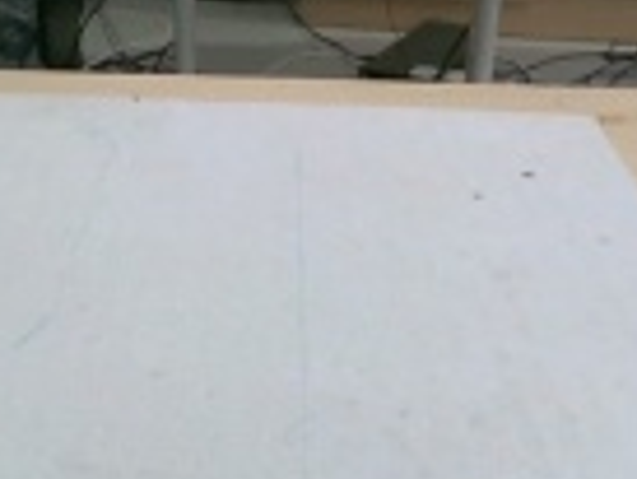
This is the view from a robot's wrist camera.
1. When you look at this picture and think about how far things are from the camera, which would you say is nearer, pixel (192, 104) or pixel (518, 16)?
Pixel (192, 104) is nearer the lens.
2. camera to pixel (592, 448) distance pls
It's about 251 mm away.
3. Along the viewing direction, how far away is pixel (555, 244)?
339 mm, roughly.
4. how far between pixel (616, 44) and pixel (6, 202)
Estimated: 2587 mm.
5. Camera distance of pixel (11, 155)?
382 mm, roughly.
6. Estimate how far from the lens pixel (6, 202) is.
It's roughly 349 mm from the lens.
